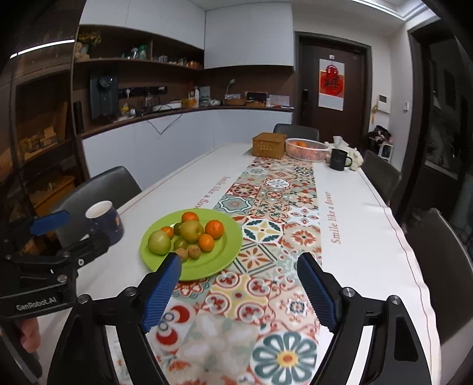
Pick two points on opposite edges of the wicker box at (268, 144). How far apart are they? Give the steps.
True size ≈ 16.9 cm
Edges: (252, 143), (285, 146)
Size in pixels = sqrt((285 - 252)^2 + (146 - 143)^2) = 33 px
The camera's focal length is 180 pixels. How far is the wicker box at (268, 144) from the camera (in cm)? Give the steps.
Distance from the camera = focal length * true size / size in pixels = 180 * 16.9 / 33 = 92.2 cm
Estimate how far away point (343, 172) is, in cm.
78.7
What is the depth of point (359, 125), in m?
1.818
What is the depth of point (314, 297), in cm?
8.6
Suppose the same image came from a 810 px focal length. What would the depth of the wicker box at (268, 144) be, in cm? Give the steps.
Distance from the camera = focal length * true size / size in pixels = 810 * 16.9 / 33 = 414.8 cm
